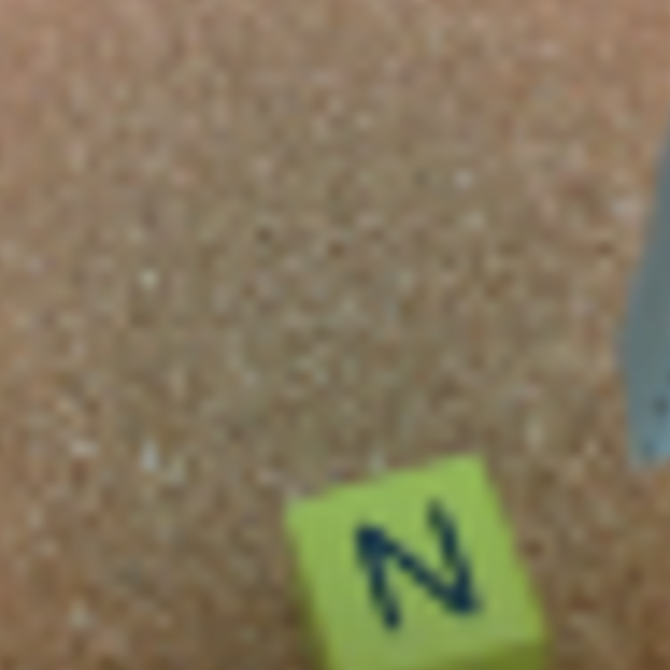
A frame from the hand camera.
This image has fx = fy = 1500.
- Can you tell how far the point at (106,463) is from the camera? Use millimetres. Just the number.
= 293
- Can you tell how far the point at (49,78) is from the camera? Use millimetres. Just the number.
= 348
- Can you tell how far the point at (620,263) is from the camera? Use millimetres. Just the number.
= 316
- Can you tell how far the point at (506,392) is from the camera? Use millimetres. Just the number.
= 299
